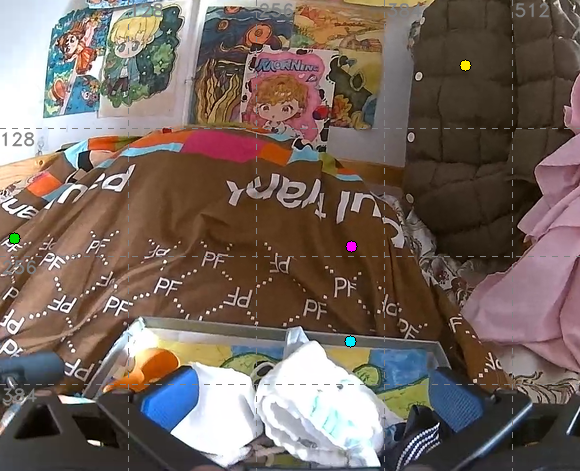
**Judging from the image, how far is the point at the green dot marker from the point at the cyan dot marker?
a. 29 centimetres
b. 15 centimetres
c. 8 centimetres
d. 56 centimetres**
d

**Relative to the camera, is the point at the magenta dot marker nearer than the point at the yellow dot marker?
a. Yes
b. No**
a

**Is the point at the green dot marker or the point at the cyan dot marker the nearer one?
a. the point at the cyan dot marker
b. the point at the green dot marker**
a

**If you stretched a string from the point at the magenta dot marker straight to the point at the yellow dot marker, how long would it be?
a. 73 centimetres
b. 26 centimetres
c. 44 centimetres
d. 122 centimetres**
c

